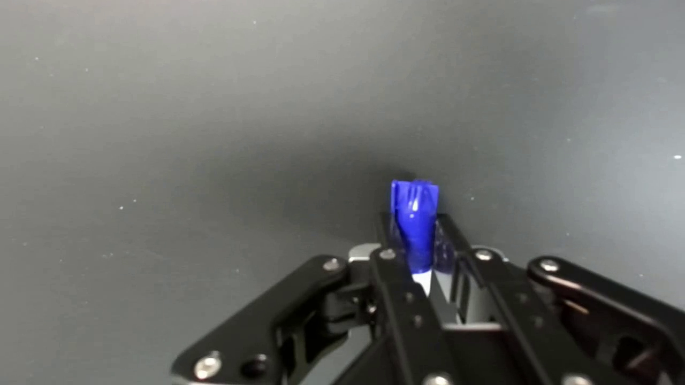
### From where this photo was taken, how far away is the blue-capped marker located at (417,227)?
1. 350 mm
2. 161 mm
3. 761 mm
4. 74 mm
2

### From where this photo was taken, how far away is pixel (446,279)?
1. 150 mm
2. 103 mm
1

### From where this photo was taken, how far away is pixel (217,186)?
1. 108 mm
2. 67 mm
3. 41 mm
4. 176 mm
4

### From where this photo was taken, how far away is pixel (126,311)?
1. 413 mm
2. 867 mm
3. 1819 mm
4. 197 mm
4

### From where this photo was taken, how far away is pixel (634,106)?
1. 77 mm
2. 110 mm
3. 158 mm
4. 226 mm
3

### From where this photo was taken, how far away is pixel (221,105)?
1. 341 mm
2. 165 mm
2

